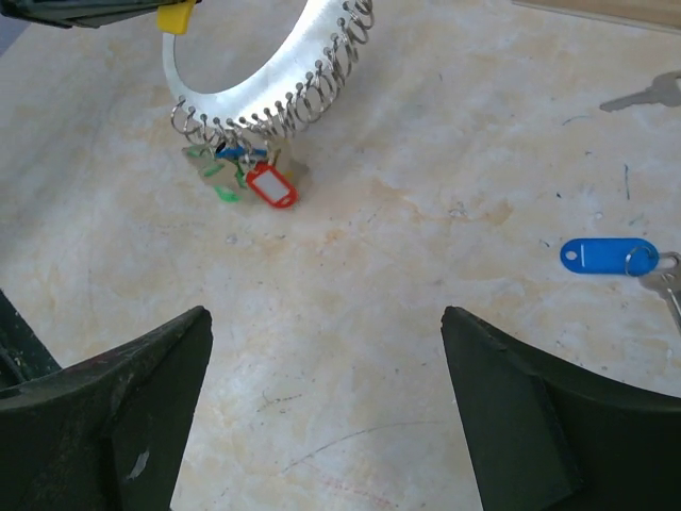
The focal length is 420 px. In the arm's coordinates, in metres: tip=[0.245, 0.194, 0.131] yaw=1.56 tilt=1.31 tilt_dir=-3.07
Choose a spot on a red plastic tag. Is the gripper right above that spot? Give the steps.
Red plastic tag: at (266, 180)
Spot straight below the gripper: (390, 370)
Error right in the image ≈ -0.070 m
Error up in the image ≈ 0.122 m
Image right, in the arm's axes = (cos(yaw), sin(yaw)) = (cos(1.56), sin(1.56)) = (0.011, 1.000)
Image up, in the arm's axes = (-sin(yaw), cos(yaw)) = (-1.000, 0.011)
Move = error right × image right + error up × image up = -0.070 × (0.011, 1.000) + 0.122 × (-1.000, 0.011) = (-0.123, -0.069) m
New position = tip + move = (0.245, 0.194) + (-0.123, -0.069) = (0.122, 0.125) m
Distance to move = √((-0.123)² + (-0.069)²) = 0.141 m
Lined up (within 0.02 m)? 0.141 ≥ 0.02, so no
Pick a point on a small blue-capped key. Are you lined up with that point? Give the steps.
Small blue-capped key: at (613, 256)
Spot straight below the gripper: (390, 370)
Error right in the image ≈ 0.131 m
Error up in the image ≈ 0.054 m
Image right, in the arm's axes = (cos(yaw), sin(yaw)) = (cos(1.56), sin(1.56)) = (0.011, 1.000)
Image up, in the arm's axes = (-sin(yaw), cos(yaw)) = (-1.000, 0.011)
Move = error right × image right + error up × image up = 0.131 × (0.011, 1.000) + 0.054 × (-1.000, 0.011) = (-0.053, 0.132) m
New position = tip + move = (0.245, 0.194) + (-0.053, 0.132) = (0.192, 0.326) m
Distance to move = √((-0.053)² + 0.132²) = 0.142 m
Lined up (within 0.02 m)? 0.142 ≥ 0.02, so no
